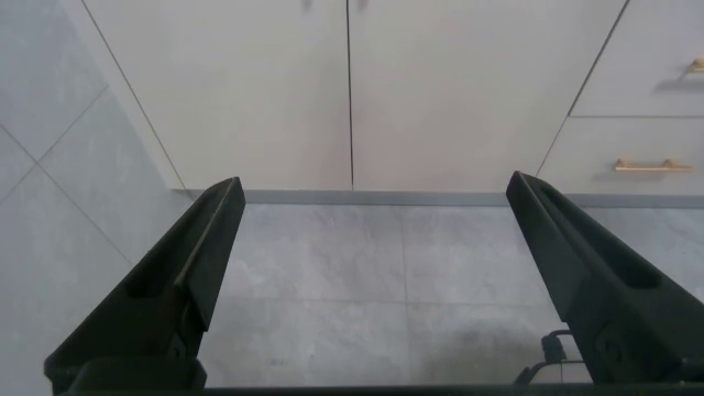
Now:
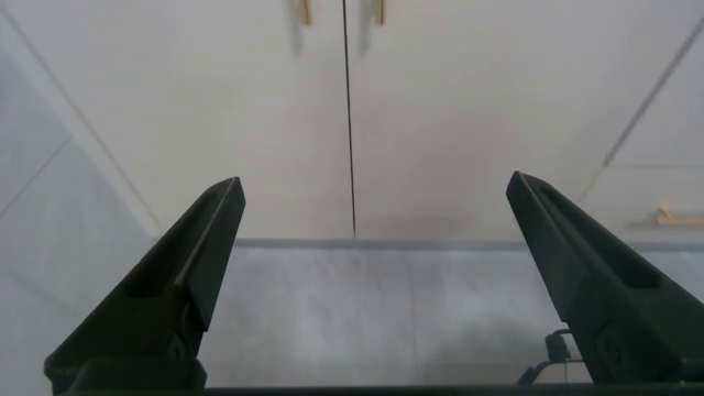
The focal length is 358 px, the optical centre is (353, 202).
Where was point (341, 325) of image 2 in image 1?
[340, 268]
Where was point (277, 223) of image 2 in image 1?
[284, 174]
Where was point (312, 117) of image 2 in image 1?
[318, 68]
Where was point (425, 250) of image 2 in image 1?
[415, 207]
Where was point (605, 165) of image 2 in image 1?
[568, 116]
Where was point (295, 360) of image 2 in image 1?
[298, 296]
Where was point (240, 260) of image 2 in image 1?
[248, 215]
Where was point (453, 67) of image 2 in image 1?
[436, 22]
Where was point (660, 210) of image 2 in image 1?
[619, 161]
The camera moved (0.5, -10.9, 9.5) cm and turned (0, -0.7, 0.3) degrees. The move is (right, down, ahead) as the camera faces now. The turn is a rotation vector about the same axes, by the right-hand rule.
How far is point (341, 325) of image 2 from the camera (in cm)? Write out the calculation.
In image 1: (340, 268)
Lens distortion: small
Corrected for the turn = (340, 268) rotated by (0, 0.7, -0.3) degrees = (345, 268)
Parallax in y = 268 - 325 = -57 px
Pixels from centre = 268 - 202 = 66 px
Depth = (focal length * move down - pixels from centre * move ahead) / parallax = (358 * (-10.9) - 66 * 9.5) / (-57) = (-3902.2 - 627) / (-57) = -4529.2 / (-57) = 79.5 cm
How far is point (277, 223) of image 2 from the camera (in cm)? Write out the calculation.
In image 1: (284, 174)
Lens distortion: small
Corrected for the turn = (284, 174) rotated by (0, 0.7, -0.3) degrees = (288, 174)
Parallax in y = 174 - 223 = -49 px
Pixels from centre = 174 - 202 = -28 px
Depth = (focal length * move down - pixels from centre * move ahead) / parallax = (358 * (-10.9) - (-28) * 9.5) / (-49) = (-3902.2 - (-266)) / (-49) = -3636.2 / (-49) = 74.2 cm
